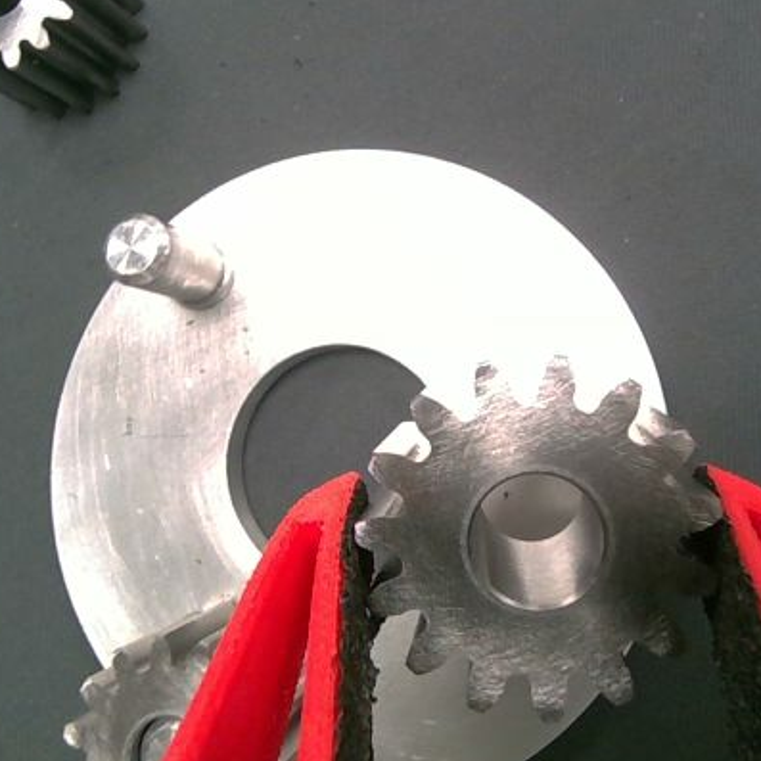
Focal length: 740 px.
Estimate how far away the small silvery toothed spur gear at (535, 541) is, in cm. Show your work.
Actual span ≈ 3.5 cm
Opposite edges: (517, 672), (562, 359)
Apparent span = √((562 − 517)² + (672 − 359)²) = 316 px
Depth = focal length × actual span / apparent span = 740 × 3.5 / 316 = 8.2 cm
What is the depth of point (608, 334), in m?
0.148
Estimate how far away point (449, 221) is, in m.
0.158
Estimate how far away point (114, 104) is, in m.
0.186
